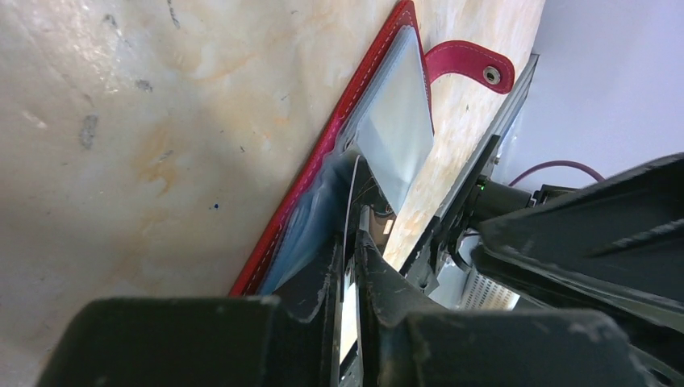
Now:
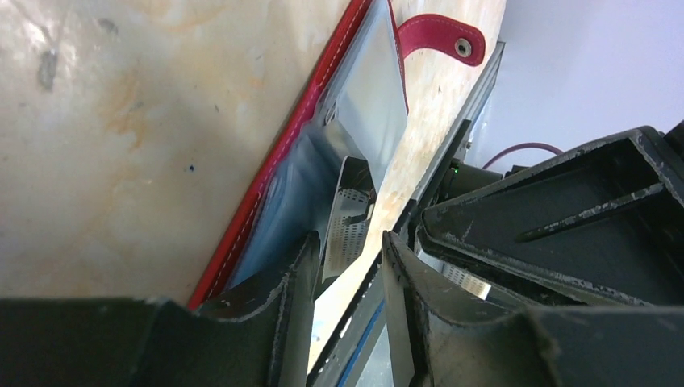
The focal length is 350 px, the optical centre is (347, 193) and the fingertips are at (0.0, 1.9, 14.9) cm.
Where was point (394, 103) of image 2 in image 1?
[419, 128]
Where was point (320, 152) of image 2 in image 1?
[342, 179]
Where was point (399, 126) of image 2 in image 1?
[423, 147]
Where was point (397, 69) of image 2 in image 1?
[422, 95]
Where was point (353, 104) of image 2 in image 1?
[375, 129]
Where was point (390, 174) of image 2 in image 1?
[413, 194]
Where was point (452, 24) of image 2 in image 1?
[481, 52]
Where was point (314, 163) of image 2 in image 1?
[336, 191]
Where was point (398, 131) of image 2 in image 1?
[422, 153]
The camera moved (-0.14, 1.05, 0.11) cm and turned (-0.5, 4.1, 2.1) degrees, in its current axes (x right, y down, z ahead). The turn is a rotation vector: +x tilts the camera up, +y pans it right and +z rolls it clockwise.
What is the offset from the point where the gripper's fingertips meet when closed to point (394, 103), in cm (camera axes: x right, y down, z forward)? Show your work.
Match in image 1: (419, 128)
Lens distortion: small
With the camera's turn undone = (419, 128) rotated by (0.5, -4.1, -2.1) degrees = (391, 124)
Parallax in y = 124 - 103 = 21 px
Pixels from centre = 124 - 193 = -69 px
Depth = (focal length * move down - pixels from centre * move ahead) / parallax = (350 * 1.05 - (-69) * 0.11) / 21 = (367.5 - (-7.59)) / 21 = 375.09 / 21 = 17.9 cm
Right of the camera = (x - centre x) * depth / focal length = (394 - 347) * 17.9 / 350 = 2.4 cm
Down from the camera = (y - centre y) * depth / focal length = (103 - 193) * 17.9 / 350 = -4.6 cm
From the fingertips = (right, down, depth) - fingertips = (2.4, -4.6, 17.9) - (0.0, 1.9, 14.9) = (2.4, -6.5, 3.0) cm
Between the fingers? no
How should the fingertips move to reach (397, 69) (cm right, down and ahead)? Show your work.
Match in image 1: (422, 95)
Lens distortion: small
With the camera's turn undone = (422, 95) rotated by (0.5, -4.1, -2.1) degrees = (393, 91)
Parallax in y = 91 - 69 = 22 px
Pixels from centre = 91 - 193 = -102 px
Depth = (focal length * move down - pixels from centre * move ahead) / parallax = (350 * 1.05 - (-102) * 0.11) / 22 = (367.5 - (-11.22)) / 22 = 378.72 / 22 = 17.2 cm
Right of the camera = (x - centre x) * depth / focal length = (397 - 347) * 17.2 / 350 = 2.5 cm
Down from the camera = (y - centre y) * depth / focal length = (69 - 193) * 17.2 / 350 = -6.1 cm
From the fingertips = (right, down, depth) - fingertips = (2.5, -6.1, 17.2) - (0.0, 1.9, 14.9) = (2.5, -8.0, 2.3) cm
Between the fingers? no
